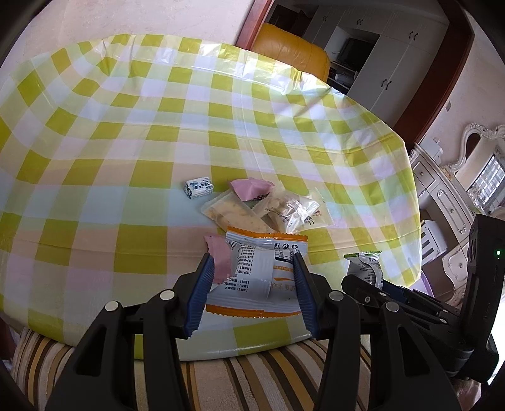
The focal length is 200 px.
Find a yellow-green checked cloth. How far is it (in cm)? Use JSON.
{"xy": [107, 124], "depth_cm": 26.2}
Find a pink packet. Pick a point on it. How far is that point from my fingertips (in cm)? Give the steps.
Where the fingertips would meet: at (252, 261), depth ≈ 13.1 cm
Pink packet: at (248, 189), depth ≈ 24.2 cm
Forward = object depth − fingertip depth = 24.2 − 13.1 = 11.1 cm
Right of the fingertips ≈ -0.6 cm
Down from the fingertips ≈ -6.1 cm
Distance = √(forward² + right² + down²) = √(11.1² + (-0.6)² + (-6.1)²) = 12.7 cm
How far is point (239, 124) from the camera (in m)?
0.399
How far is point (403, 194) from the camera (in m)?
0.363
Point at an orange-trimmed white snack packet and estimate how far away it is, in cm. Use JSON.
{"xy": [260, 289], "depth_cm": 10.1}
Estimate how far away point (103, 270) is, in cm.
14.2
